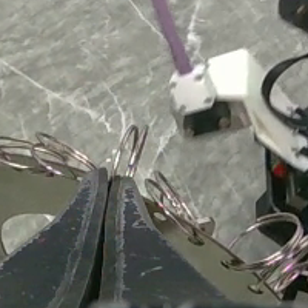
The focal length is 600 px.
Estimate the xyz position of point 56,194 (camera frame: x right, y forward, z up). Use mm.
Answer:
(-27, 169, -11)

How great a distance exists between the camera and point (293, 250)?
12.17 inches

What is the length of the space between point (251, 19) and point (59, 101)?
223 mm

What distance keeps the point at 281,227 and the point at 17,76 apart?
0.33m

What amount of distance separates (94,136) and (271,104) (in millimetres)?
217

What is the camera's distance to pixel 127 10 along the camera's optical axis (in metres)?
0.62

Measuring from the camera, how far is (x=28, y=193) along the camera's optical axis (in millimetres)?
172

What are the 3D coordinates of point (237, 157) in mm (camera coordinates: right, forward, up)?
(68, 492, -3)

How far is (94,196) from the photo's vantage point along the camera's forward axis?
12.5 centimetres

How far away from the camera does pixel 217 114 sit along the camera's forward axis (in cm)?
31.0

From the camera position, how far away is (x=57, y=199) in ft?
0.56

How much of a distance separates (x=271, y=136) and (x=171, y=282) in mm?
239

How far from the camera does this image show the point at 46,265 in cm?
8.9

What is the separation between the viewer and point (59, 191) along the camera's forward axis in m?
0.17

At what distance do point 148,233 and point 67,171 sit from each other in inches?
2.58

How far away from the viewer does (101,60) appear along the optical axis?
1.868ft

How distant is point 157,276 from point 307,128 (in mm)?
258

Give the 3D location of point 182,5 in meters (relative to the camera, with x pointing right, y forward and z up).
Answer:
(0.030, 0.630, 0.157)
